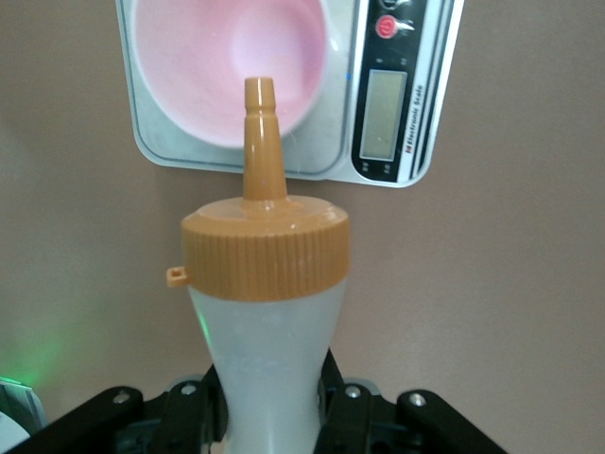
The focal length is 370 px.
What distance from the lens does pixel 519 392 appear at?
12.64 inches

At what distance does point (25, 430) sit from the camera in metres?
0.499

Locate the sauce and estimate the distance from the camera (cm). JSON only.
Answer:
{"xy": [265, 312], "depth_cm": 10.3}

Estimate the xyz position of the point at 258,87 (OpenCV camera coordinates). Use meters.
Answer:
(-0.017, -0.052, 0.135)

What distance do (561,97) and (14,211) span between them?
456 mm

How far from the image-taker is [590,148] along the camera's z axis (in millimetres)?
234

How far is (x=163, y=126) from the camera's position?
243mm

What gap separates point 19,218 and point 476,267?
0.413 meters

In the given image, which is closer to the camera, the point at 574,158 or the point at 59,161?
the point at 574,158

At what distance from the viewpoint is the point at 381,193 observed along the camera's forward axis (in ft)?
0.892

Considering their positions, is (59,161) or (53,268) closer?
(59,161)

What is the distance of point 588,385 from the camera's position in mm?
305

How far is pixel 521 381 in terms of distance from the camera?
316 millimetres

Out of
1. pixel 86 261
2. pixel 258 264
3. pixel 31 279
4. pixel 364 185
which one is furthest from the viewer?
pixel 31 279

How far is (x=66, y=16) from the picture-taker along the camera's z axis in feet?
0.857

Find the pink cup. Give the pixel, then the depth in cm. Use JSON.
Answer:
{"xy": [232, 66], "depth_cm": 21.0}

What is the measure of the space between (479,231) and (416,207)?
0.050m

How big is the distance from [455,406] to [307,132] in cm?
28.9

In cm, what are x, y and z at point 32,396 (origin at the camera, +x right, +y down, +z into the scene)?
(-34.8, 21.5, 46.4)
